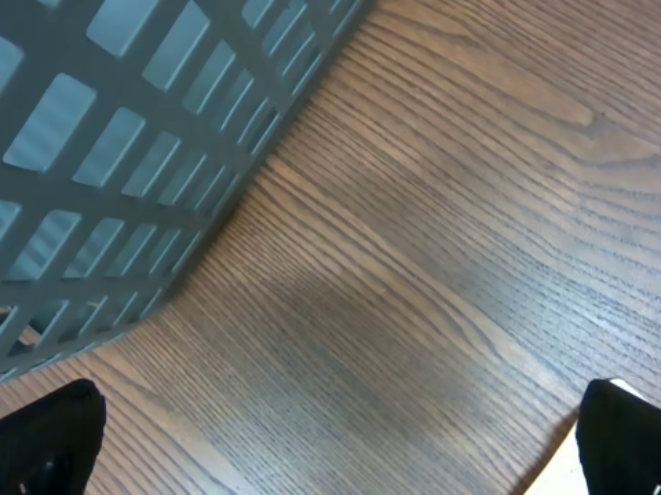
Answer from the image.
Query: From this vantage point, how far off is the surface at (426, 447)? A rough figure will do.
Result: about 24 cm
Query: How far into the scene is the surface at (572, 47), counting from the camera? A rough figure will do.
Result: about 25 cm
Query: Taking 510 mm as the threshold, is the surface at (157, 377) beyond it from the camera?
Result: no
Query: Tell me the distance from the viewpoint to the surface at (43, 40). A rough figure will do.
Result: about 10 cm
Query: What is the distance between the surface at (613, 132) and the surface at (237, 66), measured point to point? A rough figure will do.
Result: about 20 cm
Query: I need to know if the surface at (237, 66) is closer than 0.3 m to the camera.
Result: yes
